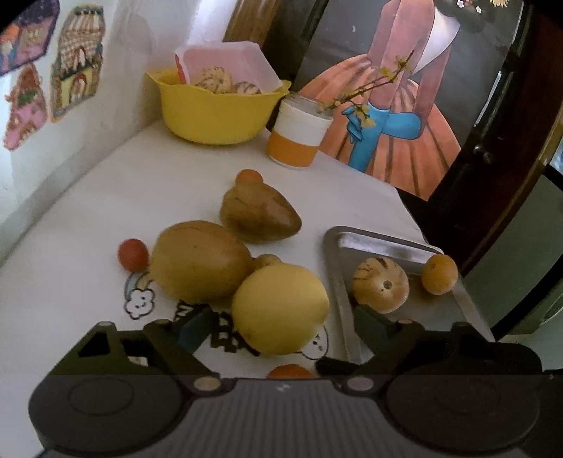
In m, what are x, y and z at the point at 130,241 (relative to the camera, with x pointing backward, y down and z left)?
(-0.162, -0.002, 0.108)

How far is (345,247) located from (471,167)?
81.5 centimetres

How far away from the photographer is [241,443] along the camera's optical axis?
0.037 meters

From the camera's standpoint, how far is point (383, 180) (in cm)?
80.1

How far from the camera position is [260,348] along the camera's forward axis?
0.143m

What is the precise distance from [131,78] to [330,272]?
0.337 metres

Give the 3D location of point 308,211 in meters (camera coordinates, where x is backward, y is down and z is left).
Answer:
(-0.313, -0.040, -0.030)

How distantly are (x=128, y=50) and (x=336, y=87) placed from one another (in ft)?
1.846

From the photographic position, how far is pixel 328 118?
0.351 m

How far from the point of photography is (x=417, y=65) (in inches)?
21.35

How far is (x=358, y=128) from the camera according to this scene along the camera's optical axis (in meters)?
0.689

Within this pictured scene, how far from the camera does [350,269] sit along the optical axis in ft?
0.845

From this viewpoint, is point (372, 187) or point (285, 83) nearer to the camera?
point (285, 83)

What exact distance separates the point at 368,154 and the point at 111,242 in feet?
2.449

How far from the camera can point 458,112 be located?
62.1 cm

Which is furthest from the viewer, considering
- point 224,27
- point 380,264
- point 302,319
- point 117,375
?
point 224,27

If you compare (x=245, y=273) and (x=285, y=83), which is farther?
(x=285, y=83)

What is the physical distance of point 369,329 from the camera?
0.419 ft

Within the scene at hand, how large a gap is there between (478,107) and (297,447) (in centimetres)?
99.2

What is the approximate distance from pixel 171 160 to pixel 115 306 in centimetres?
21.6

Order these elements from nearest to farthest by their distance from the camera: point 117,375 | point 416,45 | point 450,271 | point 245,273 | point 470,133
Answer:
point 117,375 → point 245,273 → point 450,271 → point 416,45 → point 470,133

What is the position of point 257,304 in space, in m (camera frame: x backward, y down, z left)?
(-0.137, 0.032, 0.014)

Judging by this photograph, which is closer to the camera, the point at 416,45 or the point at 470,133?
the point at 416,45
